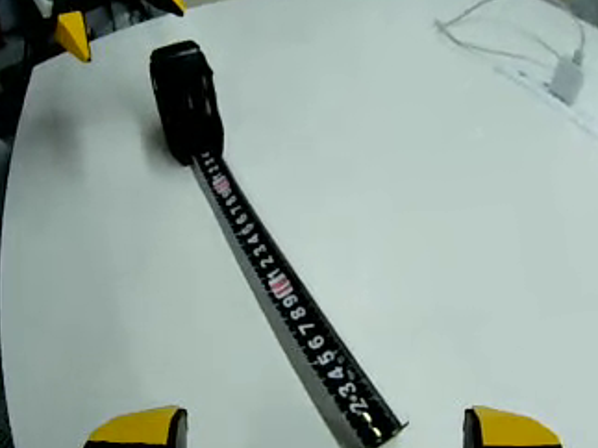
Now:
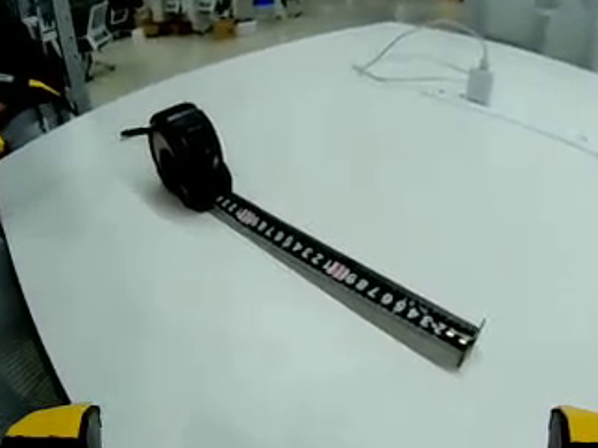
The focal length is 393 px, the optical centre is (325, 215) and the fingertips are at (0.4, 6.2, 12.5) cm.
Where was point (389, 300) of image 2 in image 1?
[318, 346]
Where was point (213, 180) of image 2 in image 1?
[204, 131]
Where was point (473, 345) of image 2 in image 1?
[387, 441]
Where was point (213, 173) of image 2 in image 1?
[205, 121]
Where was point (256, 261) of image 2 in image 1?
[212, 242]
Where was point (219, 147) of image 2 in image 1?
[213, 94]
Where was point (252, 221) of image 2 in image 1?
[224, 191]
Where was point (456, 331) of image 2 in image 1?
[375, 417]
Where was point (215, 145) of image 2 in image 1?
[207, 93]
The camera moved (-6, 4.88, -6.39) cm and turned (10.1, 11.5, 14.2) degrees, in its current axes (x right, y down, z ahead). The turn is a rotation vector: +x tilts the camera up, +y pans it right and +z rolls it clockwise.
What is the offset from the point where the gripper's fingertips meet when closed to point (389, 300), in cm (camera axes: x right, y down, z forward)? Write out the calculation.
In image 1: (318, 346)
Lens distortion: small
Without the rotation = (318, 346) rotated by (-10.1, -11.5, -14.2) degrees = (280, 439)
Parallax in y = 439 − 300 = 139 px
Pixels from centre = 439 − 215 = 224 px
Depth = (focal length × move down − pixels from centre × move ahead) ÷ parallax = (393 × 4.88 − 224 × (-6.39)) ÷ 139 = (1917.84 − (-1431.36)) ÷ 139 = 3349.2 ÷ 139 = 24.1 cm
Right of the camera ≈ 4.1 cm
Down from the camera ≈ 5.4 cm
From the fingertips = (right, down, depth) − fingertips = (4.1, 5.4, 24.1) − (0.4, 6.2, 12.5) = (3.7, -0.8, 11.6) cm
Between the fingers? no
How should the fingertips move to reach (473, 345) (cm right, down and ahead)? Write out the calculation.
In image 1: (387, 441)
Lens distortion: large, but it mostly cancels out here
Without the rotation = (387, 441) rotated by (-10.1, -11.5, -14.2) degrees = (379, 520)
Parallax in y = 520 − 345 = 175 px
Pixels from centre = 520 − 215 = 305 px
Depth = (focal length × move down − pixels from centre × move ahead) ÷ parallax = (393 × 4.88 − 305 × (-6.39)) ÷ 175 = (1917.84 − (-1948.95)) ÷ 175 = 3866.79 ÷ 175 = 22.1 cm
Right of the camera ≈ 9.1 cm
Down from the camera ≈ 8.0 cm
From the fingertips = (right, down, depth) − fingertips = (9.1, 8.0, 22.1) − (0.4, 6.2, 12.5) = (8.7, 1.8, 9.6) cm
Between the fingers? no
